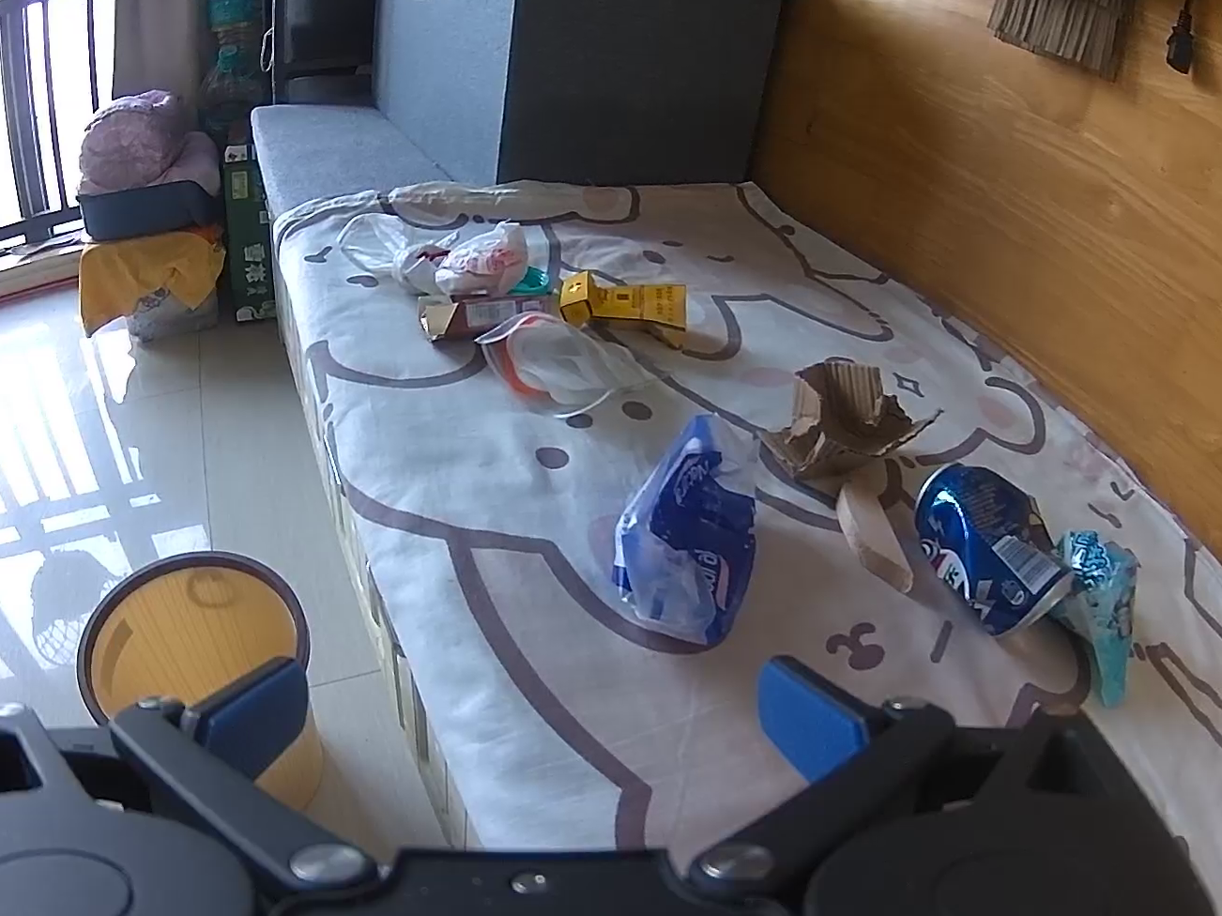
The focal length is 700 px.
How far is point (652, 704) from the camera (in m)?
0.294
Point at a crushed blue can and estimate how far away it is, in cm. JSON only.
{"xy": [983, 552], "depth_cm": 32.9}
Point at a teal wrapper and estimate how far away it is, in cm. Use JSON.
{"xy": [1102, 599], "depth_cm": 30.7}
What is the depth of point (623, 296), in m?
0.530
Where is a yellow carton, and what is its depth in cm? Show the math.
Position in the image: (627, 302)
Edges: (560, 300), (685, 316)
Size in pixels = √((685 − 560)² + (316 − 300)²) = 126 px
Physical size ≈ 9.8 cm
Distance from the camera = focal length × physical size ÷ size in pixels = 700 × 9.8 ÷ 126 = 54.4 cm
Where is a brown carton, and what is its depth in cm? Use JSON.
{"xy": [463, 315], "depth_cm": 47.5}
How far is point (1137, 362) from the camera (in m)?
0.445
